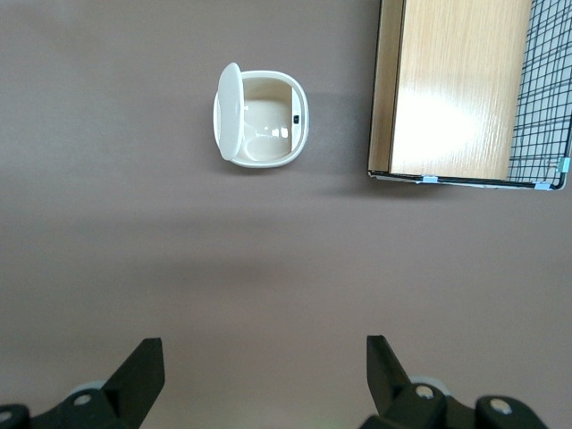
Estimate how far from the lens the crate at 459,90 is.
436 mm
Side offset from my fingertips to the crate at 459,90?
225 mm right
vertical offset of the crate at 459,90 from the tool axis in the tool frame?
175 mm up
